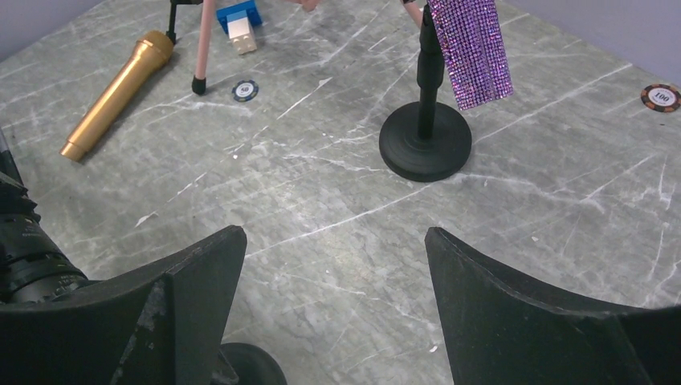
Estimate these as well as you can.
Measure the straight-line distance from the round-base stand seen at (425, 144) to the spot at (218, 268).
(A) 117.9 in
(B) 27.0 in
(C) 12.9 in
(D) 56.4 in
C
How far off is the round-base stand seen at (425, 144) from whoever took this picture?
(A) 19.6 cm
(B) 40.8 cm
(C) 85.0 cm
B
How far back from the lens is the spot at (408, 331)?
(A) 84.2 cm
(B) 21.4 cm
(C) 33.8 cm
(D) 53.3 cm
C
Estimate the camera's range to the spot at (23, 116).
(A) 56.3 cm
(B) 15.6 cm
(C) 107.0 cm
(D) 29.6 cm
A
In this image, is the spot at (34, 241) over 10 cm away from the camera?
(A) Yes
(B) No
A
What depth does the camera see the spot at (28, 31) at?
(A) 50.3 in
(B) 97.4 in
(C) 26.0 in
C
